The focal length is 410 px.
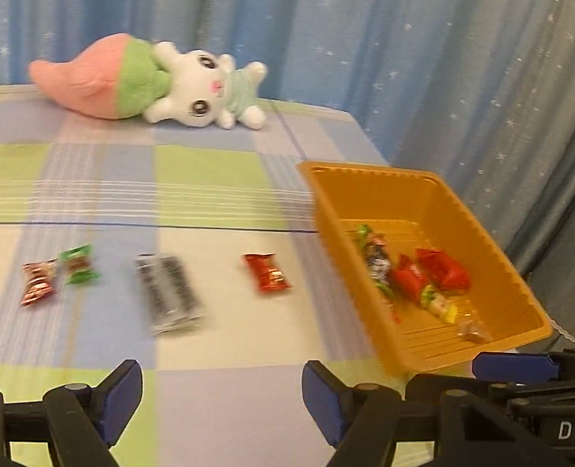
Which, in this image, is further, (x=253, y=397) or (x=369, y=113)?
(x=369, y=113)

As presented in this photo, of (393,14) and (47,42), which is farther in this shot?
(393,14)

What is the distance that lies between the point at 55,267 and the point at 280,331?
0.219 m

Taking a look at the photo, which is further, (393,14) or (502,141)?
(502,141)

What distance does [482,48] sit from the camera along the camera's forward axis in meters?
0.814

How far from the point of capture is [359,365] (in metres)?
0.349

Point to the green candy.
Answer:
(78, 264)

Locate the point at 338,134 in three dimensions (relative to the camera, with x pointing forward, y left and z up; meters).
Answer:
(0.732, -0.096, 0.182)

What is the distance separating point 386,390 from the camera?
0.099 m

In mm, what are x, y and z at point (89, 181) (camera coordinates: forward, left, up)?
(449, 236, 67)

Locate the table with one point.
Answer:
[223, 186]

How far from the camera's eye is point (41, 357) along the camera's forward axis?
26.9cm

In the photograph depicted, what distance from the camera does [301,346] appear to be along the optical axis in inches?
13.81

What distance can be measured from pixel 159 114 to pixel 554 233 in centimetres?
128.5

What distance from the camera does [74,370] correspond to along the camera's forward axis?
0.885ft

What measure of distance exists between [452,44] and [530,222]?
2.323 ft

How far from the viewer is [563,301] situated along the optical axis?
3.628 ft

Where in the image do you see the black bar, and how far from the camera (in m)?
(169, 293), 0.330 m

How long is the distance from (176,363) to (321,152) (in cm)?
44.6

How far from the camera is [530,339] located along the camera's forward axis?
1.113ft
